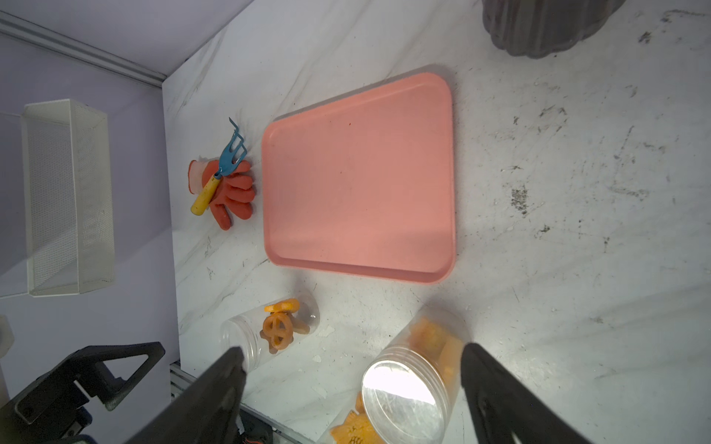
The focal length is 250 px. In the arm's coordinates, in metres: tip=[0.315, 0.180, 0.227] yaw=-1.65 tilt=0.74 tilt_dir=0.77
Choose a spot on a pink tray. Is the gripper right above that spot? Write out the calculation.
Pink tray: pixel (359, 158)
Where the gripper would land: (464, 267)
Error right in the picture ≈ -0.129 m
Error up in the picture ≈ 0.123 m
Picture right, in the arm's axes = (cos(yaw), sin(yaw)) = (cos(-1.65), sin(-1.65)) = (-0.079, -0.997)
Picture up, in the arm's axes = (-sin(yaw), cos(yaw)) = (0.997, -0.079)
Move = error right * picture right + error up * picture up = -0.129 * (-0.079, -0.997) + 0.123 * (0.997, -0.079) = (0.133, 0.119) m
Target = tip + move = (0.315, 0.180) + (0.133, 0.119) = (0.448, 0.299) m
Distance to move = sqrt(0.133^2 + 0.119^2) = 0.178 m
Lined up (within 0.02 m)? 0.178 >= 0.02, so no
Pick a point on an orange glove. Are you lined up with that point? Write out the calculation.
Orange glove: pixel (235, 191)
Where the gripper would land: (464, 267)
Error right in the picture ≈ -0.387 m
Error up in the picture ≈ 0.092 m
Picture right, in the arm's axes = (cos(yaw), sin(yaw)) = (cos(-1.65), sin(-1.65)) = (-0.079, -0.997)
Picture up, in the arm's axes = (-sin(yaw), cos(yaw)) = (0.997, -0.079)
Move = error right * picture right + error up * picture up = -0.387 * (-0.079, -0.997) + 0.092 * (0.997, -0.079) = (0.122, 0.379) m
Target = tip + move = (0.315, 0.180) + (0.122, 0.379) = (0.437, 0.559) m
Distance to move = sqrt(0.122^2 + 0.379^2) = 0.398 m
Lined up (within 0.02 m)? 0.398 >= 0.02, so no
